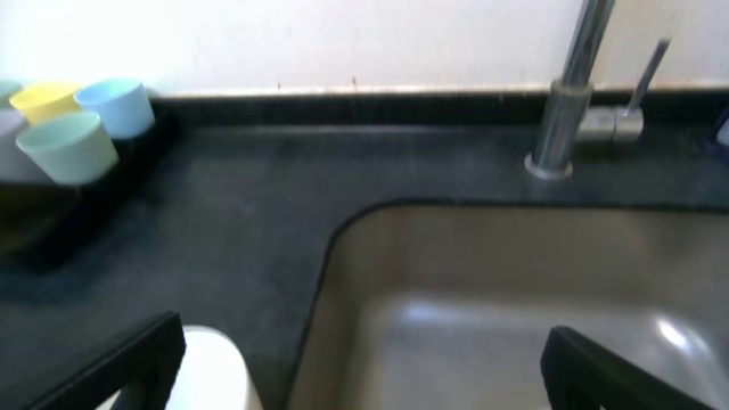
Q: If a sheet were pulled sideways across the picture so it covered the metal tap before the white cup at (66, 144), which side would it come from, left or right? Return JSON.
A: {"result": "right"}
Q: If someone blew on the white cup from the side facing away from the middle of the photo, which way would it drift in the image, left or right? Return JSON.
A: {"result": "right"}
